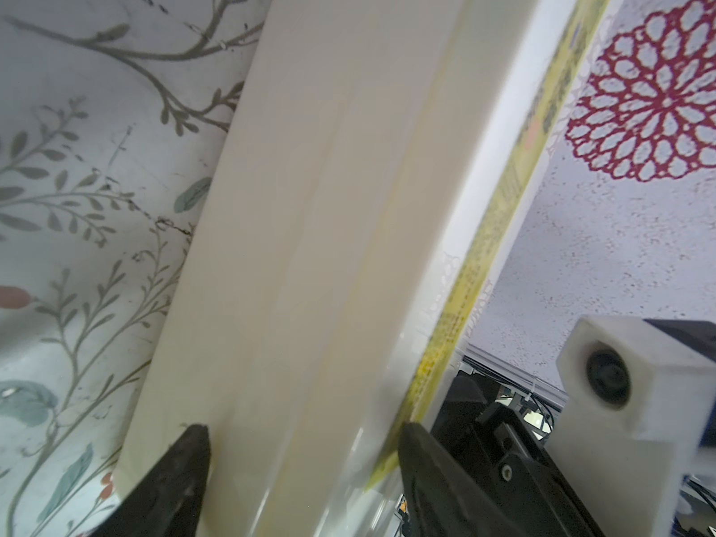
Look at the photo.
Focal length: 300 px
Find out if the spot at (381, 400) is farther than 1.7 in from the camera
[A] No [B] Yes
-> [B] Yes
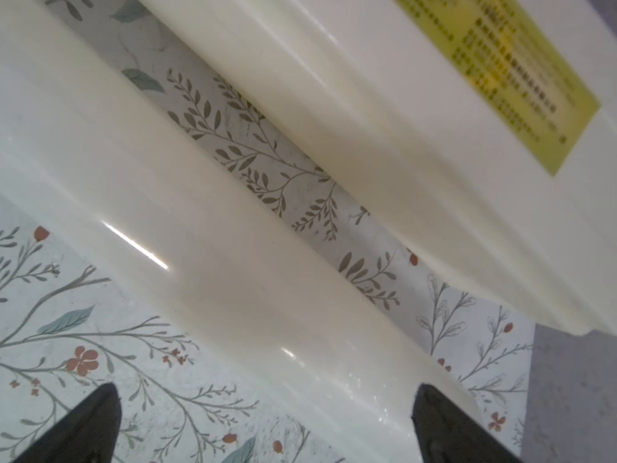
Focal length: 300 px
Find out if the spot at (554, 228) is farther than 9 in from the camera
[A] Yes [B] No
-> [B] No
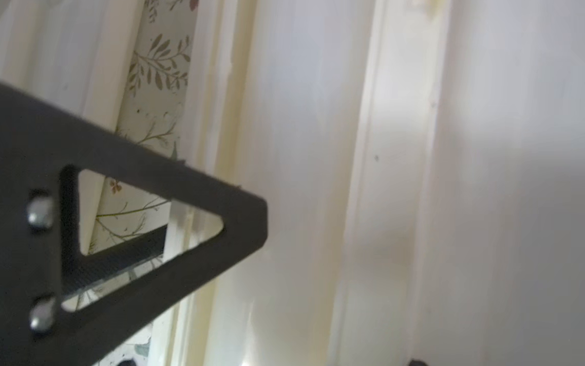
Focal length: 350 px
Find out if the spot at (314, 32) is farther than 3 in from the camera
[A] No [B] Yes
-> [B] Yes
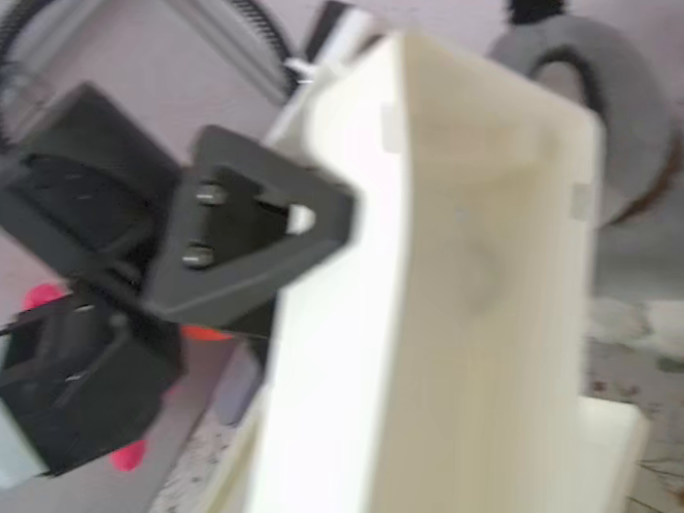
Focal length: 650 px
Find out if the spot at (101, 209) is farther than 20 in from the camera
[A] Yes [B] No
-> [B] No
